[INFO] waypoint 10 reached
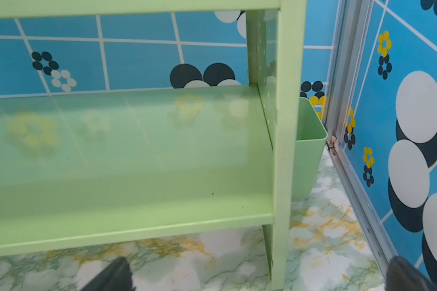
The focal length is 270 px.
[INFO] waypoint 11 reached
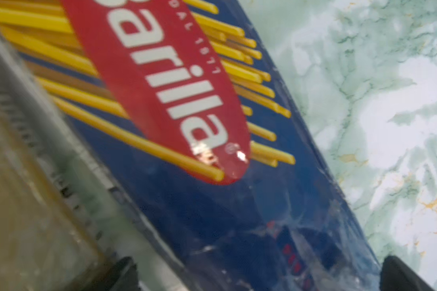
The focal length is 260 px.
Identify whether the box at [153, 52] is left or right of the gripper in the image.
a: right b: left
b
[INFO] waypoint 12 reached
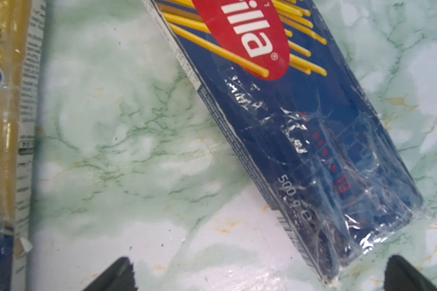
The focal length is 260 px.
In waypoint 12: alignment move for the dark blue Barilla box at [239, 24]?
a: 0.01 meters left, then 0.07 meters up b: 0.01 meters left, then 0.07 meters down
a
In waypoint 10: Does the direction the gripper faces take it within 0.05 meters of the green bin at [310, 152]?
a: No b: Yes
a
